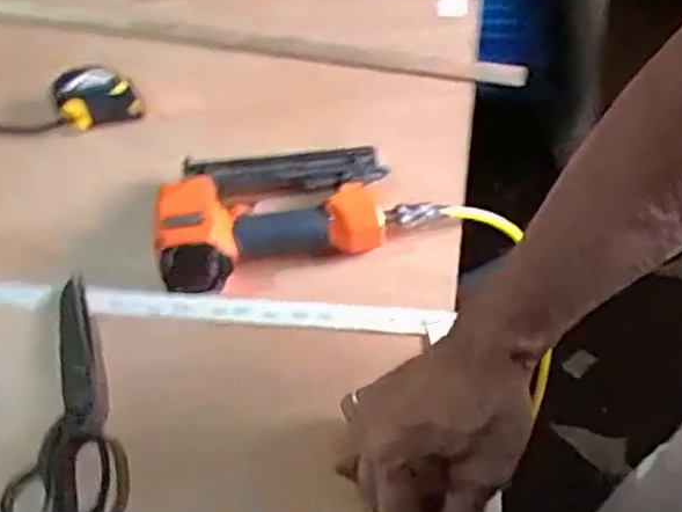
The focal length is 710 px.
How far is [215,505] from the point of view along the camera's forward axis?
44.9 cm

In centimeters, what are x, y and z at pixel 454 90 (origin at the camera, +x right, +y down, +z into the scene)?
(13.4, -19.5, 82.8)

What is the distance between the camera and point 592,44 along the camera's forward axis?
1.48 metres

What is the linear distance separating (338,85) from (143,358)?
446mm

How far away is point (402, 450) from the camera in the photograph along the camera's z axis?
14.27 inches

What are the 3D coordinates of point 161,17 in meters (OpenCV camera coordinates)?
(-0.235, -0.314, 0.956)

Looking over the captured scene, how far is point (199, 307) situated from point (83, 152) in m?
0.32

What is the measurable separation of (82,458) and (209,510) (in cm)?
8.1

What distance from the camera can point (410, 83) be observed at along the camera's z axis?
0.83m

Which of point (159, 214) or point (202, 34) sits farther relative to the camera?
point (202, 34)

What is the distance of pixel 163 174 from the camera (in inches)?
30.11

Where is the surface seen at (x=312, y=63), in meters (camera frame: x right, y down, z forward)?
(-0.034, -0.233, 0.859)

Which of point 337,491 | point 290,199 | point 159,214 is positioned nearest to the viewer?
point 337,491

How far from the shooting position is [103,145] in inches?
30.29

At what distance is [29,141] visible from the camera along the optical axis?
76.1cm

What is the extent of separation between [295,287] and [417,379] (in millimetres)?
244

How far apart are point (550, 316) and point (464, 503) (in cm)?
10.8

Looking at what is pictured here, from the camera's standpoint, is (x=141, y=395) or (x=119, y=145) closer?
(x=141, y=395)

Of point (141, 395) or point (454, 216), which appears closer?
point (141, 395)

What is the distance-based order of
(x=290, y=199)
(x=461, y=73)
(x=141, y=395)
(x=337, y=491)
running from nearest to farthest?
(x=337, y=491), (x=141, y=395), (x=290, y=199), (x=461, y=73)

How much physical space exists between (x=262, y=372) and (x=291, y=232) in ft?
0.53

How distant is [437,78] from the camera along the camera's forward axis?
2.754 ft

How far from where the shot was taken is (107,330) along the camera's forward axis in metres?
0.51
